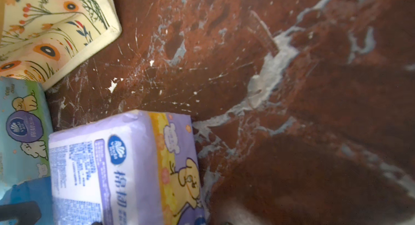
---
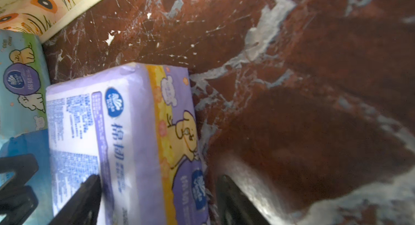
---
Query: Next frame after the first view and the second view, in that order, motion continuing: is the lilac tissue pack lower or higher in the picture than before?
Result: higher
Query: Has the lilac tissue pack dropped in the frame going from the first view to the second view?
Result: no
